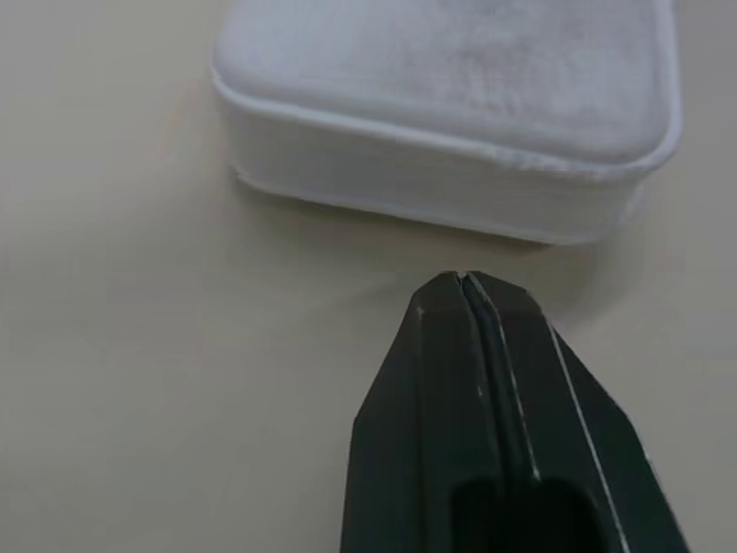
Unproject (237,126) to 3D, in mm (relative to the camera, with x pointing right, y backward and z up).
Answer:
(-23, -107, 27)

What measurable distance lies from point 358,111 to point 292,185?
24 mm

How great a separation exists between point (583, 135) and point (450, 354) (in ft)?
0.17

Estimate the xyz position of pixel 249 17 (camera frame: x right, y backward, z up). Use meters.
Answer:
(-0.021, -0.107, 0.047)

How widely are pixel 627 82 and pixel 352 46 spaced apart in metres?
0.05

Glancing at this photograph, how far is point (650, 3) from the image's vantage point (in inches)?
4.42

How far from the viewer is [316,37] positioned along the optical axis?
0.10m

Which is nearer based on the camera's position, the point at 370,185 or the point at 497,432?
the point at 497,432

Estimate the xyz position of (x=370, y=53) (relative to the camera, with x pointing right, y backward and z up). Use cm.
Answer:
(0.0, -10.1, 3.8)

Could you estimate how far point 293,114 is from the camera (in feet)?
0.33

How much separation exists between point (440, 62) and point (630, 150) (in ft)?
0.12

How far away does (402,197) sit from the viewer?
0.11 m

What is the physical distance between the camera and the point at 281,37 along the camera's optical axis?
104 mm

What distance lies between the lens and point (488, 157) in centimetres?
9.9

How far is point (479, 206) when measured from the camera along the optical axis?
0.353 ft

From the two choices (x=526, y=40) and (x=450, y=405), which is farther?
(x=526, y=40)

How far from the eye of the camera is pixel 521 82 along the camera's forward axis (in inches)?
3.91

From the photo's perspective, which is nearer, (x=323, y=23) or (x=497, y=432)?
(x=497, y=432)

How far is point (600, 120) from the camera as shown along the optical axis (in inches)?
3.79
